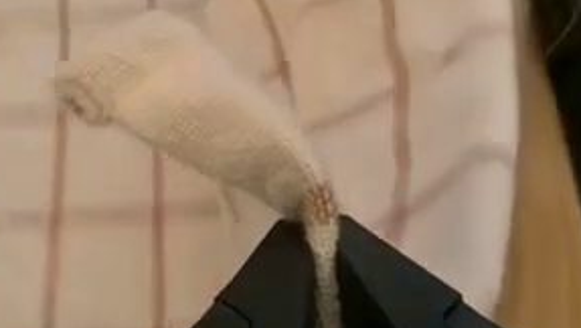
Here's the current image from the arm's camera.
<question>How far apart are the spot at pixel [337, 98] and the spot at pixel [221, 120] in real space, point to point? (in cm)</question>
<answer>22.3 centimeters</answer>
<question>Need depth of the spot at pixel [221, 120] from the camera. (in cm)</question>
<answer>Its depth is about 11.8 centimeters.</answer>
<question>If you measured straight from the spot at pixel [286, 167] to the spot at pixel [25, 118] with a ruler, what would you get? (in cm)</question>
<answer>I'd say 30.2 centimeters.</answer>
